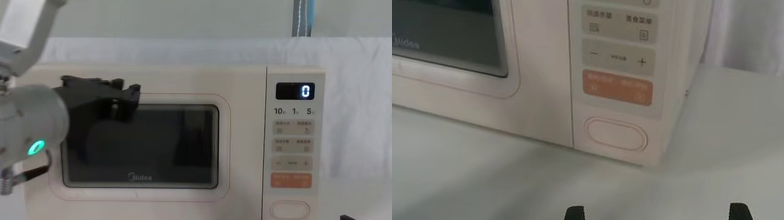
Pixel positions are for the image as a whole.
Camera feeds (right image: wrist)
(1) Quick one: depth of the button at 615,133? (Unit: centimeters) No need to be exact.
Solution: Roughly 32 centimetres from the viewpoint.
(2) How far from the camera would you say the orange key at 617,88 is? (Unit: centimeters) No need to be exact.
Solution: Around 29 centimetres.
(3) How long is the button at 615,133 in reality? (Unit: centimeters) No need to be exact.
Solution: It's 6 centimetres long.
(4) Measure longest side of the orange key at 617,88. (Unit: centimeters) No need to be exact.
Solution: Looks like 6 centimetres.
